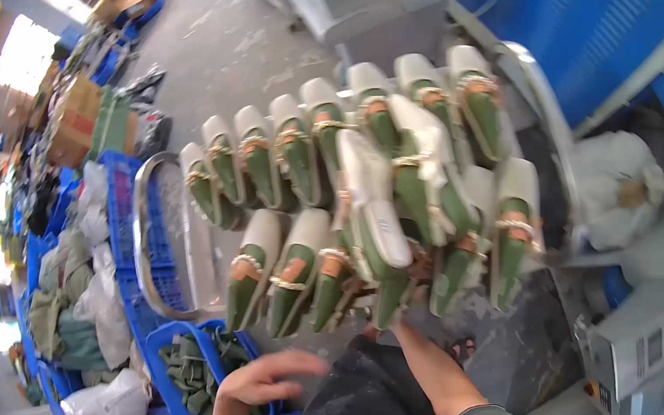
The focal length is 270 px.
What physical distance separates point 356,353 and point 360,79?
0.740 metres

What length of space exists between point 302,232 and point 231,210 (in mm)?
193

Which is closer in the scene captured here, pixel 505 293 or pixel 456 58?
pixel 505 293

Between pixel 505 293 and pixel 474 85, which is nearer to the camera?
pixel 505 293

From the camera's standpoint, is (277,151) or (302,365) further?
(277,151)

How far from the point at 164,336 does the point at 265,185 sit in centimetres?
109.2

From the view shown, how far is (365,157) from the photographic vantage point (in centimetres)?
38.7

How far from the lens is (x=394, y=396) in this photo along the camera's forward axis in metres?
0.516

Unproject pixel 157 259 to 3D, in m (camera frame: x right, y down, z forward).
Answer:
(-1.096, 0.312, 1.419)

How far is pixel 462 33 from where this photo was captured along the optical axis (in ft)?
3.835

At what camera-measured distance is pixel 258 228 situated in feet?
1.736

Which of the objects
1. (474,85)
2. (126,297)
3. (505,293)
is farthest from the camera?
(126,297)

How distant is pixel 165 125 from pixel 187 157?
1.410 metres

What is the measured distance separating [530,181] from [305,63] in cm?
135.4

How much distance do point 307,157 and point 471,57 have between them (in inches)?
15.26

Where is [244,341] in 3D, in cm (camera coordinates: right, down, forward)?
(-40.8, 60.1, 107.9)

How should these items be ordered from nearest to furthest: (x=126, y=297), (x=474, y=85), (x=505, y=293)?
1. (x=505, y=293)
2. (x=474, y=85)
3. (x=126, y=297)

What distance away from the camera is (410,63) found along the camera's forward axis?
0.463 metres

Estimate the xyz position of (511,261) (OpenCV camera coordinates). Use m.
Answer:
(0.271, 0.082, 0.340)

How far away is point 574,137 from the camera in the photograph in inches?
25.44

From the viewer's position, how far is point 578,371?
2.294 ft

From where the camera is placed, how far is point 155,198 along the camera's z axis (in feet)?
5.346

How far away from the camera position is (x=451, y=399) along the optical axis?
0.318 m
